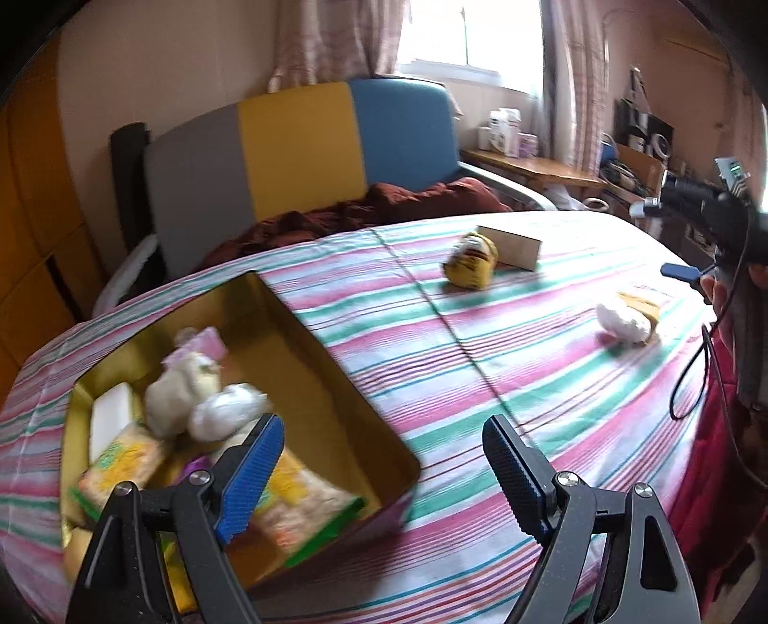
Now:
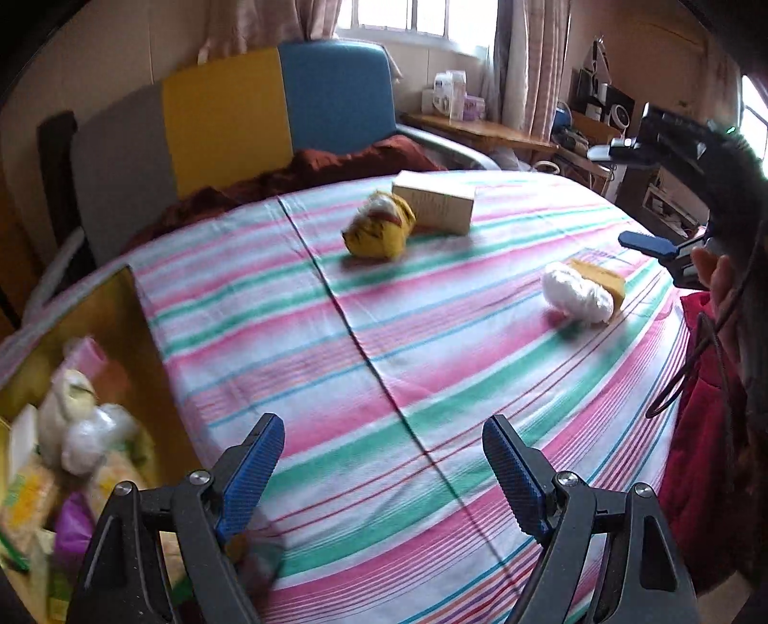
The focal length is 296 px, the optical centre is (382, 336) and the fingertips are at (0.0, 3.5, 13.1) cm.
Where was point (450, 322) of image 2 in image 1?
[530, 338]
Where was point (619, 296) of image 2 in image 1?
[655, 321]
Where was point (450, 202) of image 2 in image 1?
[524, 242]
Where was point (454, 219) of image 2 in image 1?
[526, 256]
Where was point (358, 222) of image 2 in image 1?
[457, 256]
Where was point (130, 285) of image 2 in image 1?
[254, 288]
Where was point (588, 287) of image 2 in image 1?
[631, 314]
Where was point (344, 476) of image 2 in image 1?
[463, 440]
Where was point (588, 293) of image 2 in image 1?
[630, 318]
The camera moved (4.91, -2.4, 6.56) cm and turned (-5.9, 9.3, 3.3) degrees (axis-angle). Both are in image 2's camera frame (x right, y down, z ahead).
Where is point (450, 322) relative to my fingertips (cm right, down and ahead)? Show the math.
In image 1: (530, 338)
Lens distortion: too large to triangulate
Depth by eye ≈ 22.8 cm
Right of the camera ≈ 5.4 cm
Down from the camera ≈ -1.1 cm
From the fingertips = (right, down, depth) - fingertips = (5.4, -1.1, 22.8) - (0.0, 3.5, 13.1) = (5.4, -4.6, 9.7) cm
Between the fingers? no
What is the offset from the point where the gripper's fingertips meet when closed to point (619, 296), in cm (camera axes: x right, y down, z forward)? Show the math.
In image 1: (655, 321)
Lens distortion: too large to triangulate
Depth by eye ≈ 21.1 cm
Right of the camera ≈ 22.5 cm
Down from the camera ≈ -3.7 cm
From the fingertips = (right, down, depth) - fingertips = (22.5, -3.7, 21.1) - (0.0, 3.5, 13.1) = (22.5, -7.2, 8.0) cm
Between the fingers? no
